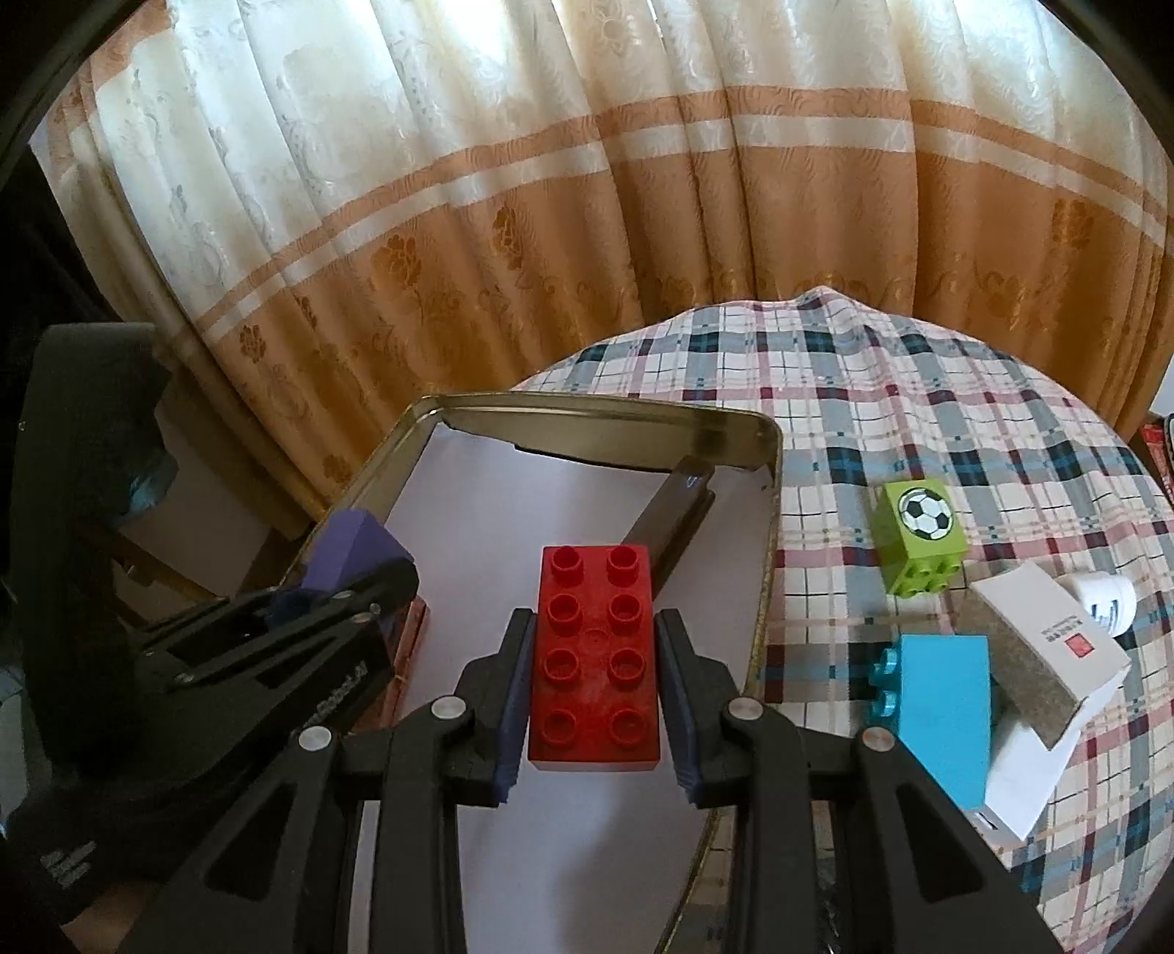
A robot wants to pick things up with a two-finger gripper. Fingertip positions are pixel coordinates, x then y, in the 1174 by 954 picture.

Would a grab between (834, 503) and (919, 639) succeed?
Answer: No

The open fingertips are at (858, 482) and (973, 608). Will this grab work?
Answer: Yes

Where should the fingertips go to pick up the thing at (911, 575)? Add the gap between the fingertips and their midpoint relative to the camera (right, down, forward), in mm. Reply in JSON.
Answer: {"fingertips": [[834, 549], [977, 540]], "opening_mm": 78, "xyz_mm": [142, 18, 164]}

